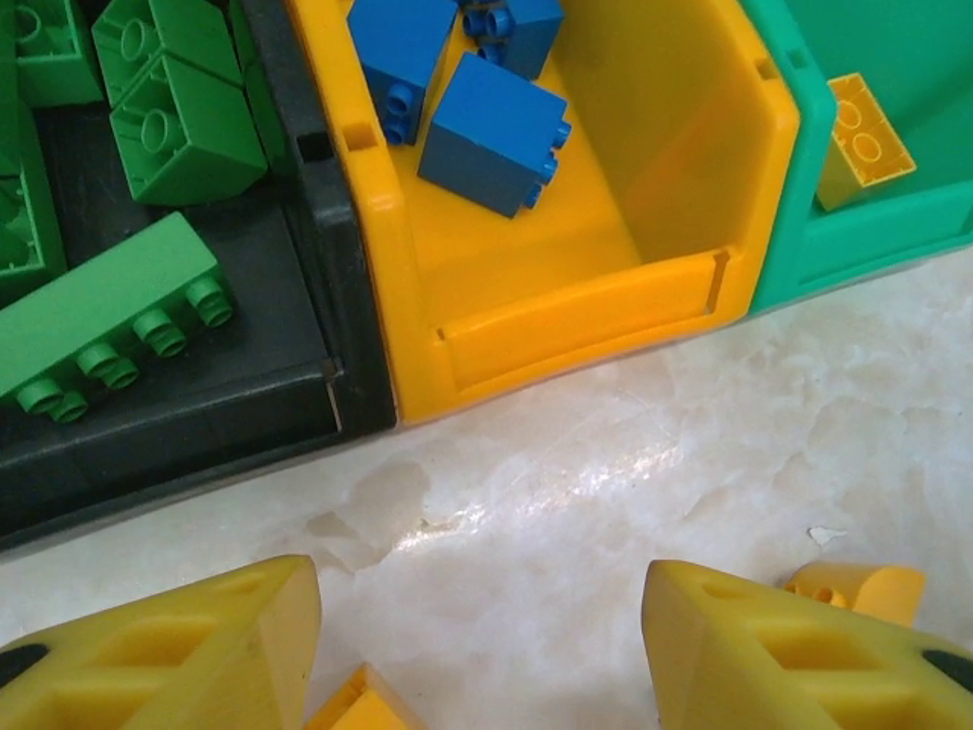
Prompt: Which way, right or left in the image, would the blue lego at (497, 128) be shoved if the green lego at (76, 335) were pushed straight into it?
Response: right

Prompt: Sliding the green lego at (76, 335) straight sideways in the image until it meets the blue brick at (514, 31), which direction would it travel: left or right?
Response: right

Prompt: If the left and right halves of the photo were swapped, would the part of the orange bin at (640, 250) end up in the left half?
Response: yes

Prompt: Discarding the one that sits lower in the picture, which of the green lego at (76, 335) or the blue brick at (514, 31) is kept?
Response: the blue brick

